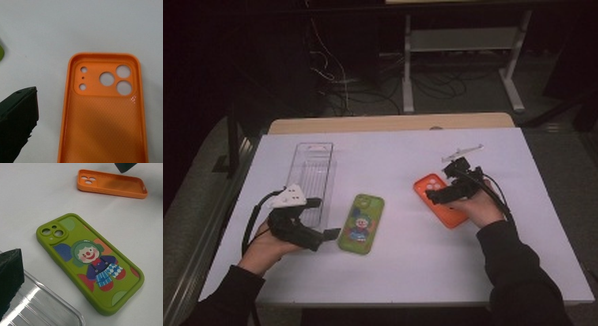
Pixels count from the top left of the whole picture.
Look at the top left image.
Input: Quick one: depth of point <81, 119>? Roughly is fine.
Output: ~14cm
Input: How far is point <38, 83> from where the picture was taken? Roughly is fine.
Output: ~17cm
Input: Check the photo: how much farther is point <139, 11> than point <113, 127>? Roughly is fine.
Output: ~6cm
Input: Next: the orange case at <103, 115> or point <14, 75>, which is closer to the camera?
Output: the orange case at <103, 115>
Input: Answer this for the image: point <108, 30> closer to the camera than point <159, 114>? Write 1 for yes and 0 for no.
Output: 0
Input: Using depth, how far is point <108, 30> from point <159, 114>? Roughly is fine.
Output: ~12cm
